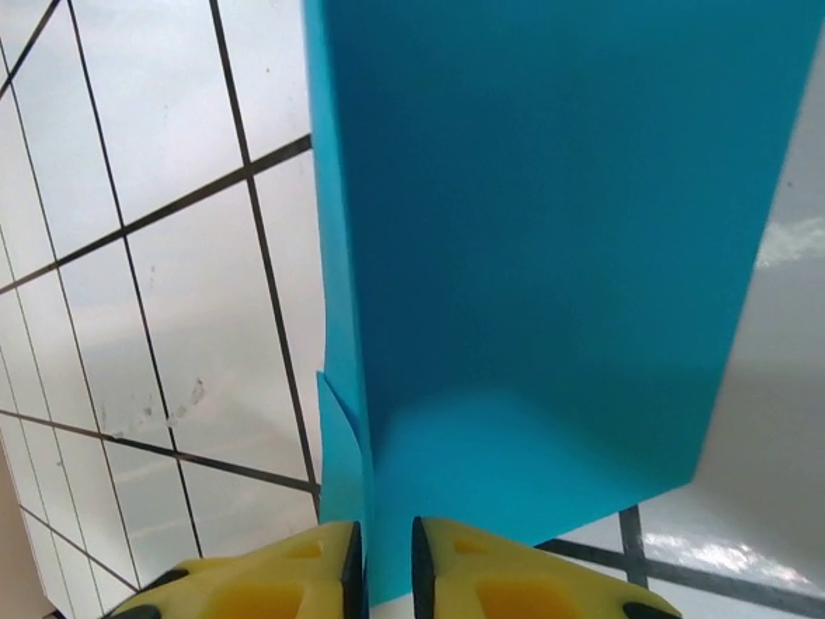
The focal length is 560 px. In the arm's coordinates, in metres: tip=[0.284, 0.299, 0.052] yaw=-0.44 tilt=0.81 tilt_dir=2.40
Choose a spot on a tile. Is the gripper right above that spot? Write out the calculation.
Tile: at (49, 84)
Going straight down, the gripper lands at: (494, 481)
Gap right in the picture: about -0.249 m
Gap up in the picture: about 0.114 m
Picture right, in the arm's axes = (cos(yaw), sin(yaw)) = (cos(-0.44), sin(-0.44)) = (0.905, -0.426)
Picture up, in the arm's axes = (-sin(yaw), cos(yaw)) = (0.426, 0.905)
Move = gap right * picture right + gap up * picture up = -0.249 * (0.905, -0.426) + 0.114 * (0.426, 0.905) = (-0.177, 0.209) m
Target = tip + move = (0.284, 0.299) + (-0.177, 0.209) = (0.107, 0.508) m
Length of the move = sqrt((-0.177)^2 + 0.209^2) = 0.274 m
Lined up (within 0.02 m)? 0.274 >= 0.02, so no
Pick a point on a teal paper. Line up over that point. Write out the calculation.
Teal paper: at (549, 171)
Going straight down, the gripper lands at: (494, 481)
Gap right in the picture: about 0.008 m
Gap up in the picture: about 0.061 m
Picture right, in the arm's axes = (cos(yaw), sin(yaw)) = (cos(-0.44), sin(-0.44)) = (0.905, -0.426)
Picture up, in the arm's axes = (-sin(yaw), cos(yaw)) = (0.426, 0.905)
Move = gap right * picture right + gap up * picture up = 0.008 * (0.905, -0.426) + 0.061 * (0.426, 0.905) = (0.033, 0.052) m
Target = tip + move = (0.284, 0.299) + (0.033, 0.052) = (0.317, 0.351) m
Length of the move = sqrt(0.033^2 + 0.052^2) = 0.062 m
Lined up already (within 0.02 m)? 0.062 >= 0.02, so no
